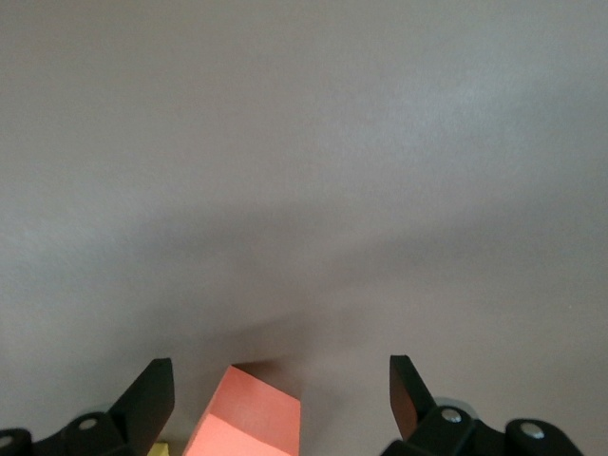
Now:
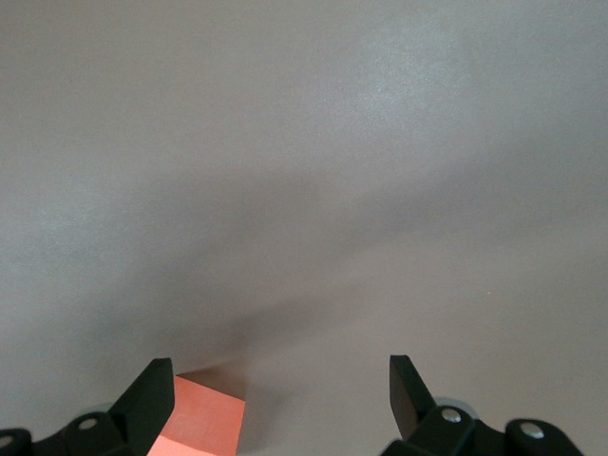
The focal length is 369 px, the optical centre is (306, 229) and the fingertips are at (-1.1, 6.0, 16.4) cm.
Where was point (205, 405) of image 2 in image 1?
[263, 398]
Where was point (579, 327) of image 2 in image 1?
out of view
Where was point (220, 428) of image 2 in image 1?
[280, 424]
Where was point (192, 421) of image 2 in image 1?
[253, 412]
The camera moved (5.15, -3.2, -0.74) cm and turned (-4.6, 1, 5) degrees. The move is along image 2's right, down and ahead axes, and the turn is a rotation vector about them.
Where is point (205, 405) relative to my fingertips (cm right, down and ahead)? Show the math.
Same point in image 1: (263, 398)
Lens distortion: small
Without the rotation = (263, 398) rotated by (4.6, -1, -5) degrees = (271, 367)
Parallax in x = 271 - 205 = 66 px
Pixels from centre = 271 - 306 = -35 px
Depth = (focal length · move right - pixels from centre · move ahead) / parallax = (369 · 5.15 - (-35) · (-0.74)) / 66 = (1900.35 - 25.9) / 66 = 1874.45 / 66 = 28.4 cm
Right of the camera = (x - centre x) · depth / focal length = (205 - 306) · 28.4 / 369 = -7.8 cm
Down from the camera = (y - centre y) · depth / focal length = (405 - 229) · 28.4 / 369 = 13.5 cm
From the fingertips = (right, down, depth) - fingertips = (-7.8, 13.5, 28.4) - (-1.1, 6.0, 16.4) = (-6.7, 7.5, 12.0) cm
Between the fingers? no
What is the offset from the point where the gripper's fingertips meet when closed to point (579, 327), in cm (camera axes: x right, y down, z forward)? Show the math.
Same point in image 1: out of view, so can't triangulate
Depth by eye ≈ 29.2 cm
Right of the camera ≈ 21.9 cm
Down from the camera ≈ 7.8 cm
From the fingertips = (right, down, depth) - fingertips = (21.9, 7.8, 29.2) - (-1.1, 6.0, 16.4) = (23.0, 1.8, 12.8) cm
Between the fingers? no
